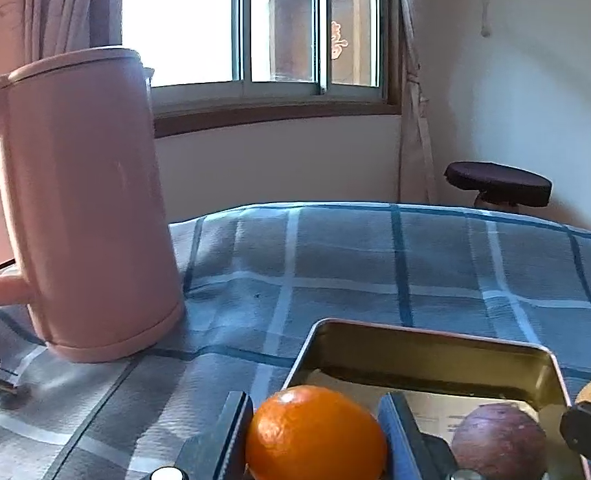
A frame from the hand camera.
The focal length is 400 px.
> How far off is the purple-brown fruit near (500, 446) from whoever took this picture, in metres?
Around 0.139 metres.
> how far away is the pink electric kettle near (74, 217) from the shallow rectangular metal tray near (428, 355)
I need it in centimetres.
roughly 25.2 centimetres
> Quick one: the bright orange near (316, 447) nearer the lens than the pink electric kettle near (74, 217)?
Yep
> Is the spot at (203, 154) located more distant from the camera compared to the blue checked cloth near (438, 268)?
Yep
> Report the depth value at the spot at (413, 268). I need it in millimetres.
357 millimetres.
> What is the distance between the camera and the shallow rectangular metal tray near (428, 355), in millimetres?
228 millimetres, roughly.
